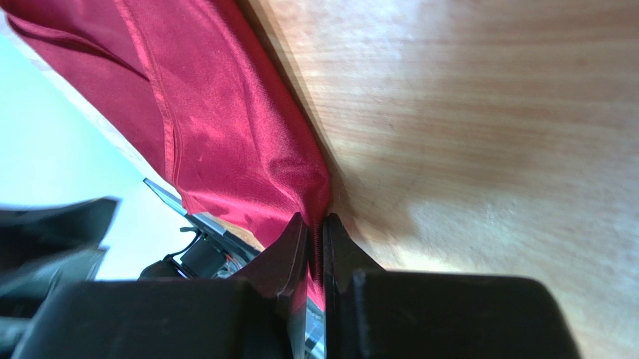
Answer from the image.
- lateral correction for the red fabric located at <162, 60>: Left.
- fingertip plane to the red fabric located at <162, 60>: 4.7 cm.
